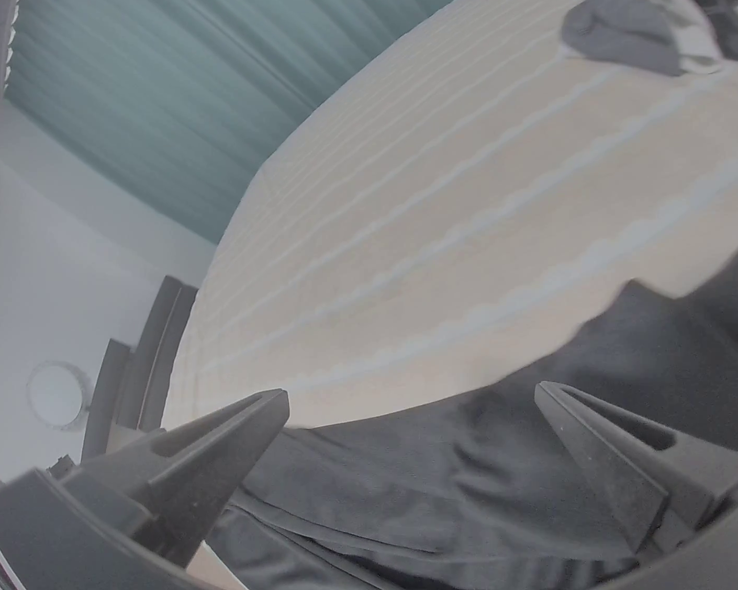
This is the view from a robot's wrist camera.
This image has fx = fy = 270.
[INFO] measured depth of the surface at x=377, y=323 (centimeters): 24
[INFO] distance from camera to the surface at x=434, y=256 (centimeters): 22
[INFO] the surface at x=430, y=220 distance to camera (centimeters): 24
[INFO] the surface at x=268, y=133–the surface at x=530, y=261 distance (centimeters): 178
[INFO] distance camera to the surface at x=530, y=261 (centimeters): 16
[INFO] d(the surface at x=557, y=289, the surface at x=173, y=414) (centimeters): 85
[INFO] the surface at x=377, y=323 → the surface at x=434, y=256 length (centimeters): 8
